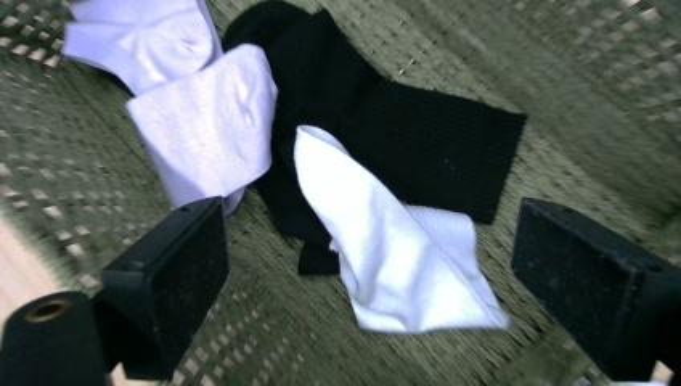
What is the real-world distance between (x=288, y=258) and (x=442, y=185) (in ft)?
0.37

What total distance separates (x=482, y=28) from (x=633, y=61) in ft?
0.29

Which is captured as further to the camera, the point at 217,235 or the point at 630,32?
the point at 630,32

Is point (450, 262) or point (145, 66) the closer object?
point (450, 262)

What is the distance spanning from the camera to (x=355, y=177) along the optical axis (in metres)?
0.19

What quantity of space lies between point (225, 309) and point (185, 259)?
0.13m

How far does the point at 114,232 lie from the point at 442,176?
184mm

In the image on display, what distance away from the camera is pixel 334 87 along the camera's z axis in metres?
0.22

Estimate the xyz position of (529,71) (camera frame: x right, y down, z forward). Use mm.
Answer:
(124, -79, 228)

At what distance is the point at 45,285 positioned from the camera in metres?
0.26

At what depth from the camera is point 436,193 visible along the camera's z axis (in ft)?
0.73

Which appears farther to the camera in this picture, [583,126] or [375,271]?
[583,126]

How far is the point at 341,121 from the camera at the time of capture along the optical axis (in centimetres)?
22.4

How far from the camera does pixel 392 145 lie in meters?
0.22

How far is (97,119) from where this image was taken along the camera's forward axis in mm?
252

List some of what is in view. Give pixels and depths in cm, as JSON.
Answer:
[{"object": "black sock", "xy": [416, 145], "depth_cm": 22.1}, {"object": "white sock", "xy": [386, 242], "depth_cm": 19.5}]

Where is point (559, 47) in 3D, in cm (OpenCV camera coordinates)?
(13.9, -9.2, 21.9)

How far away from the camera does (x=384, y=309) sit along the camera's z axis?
20.9 centimetres
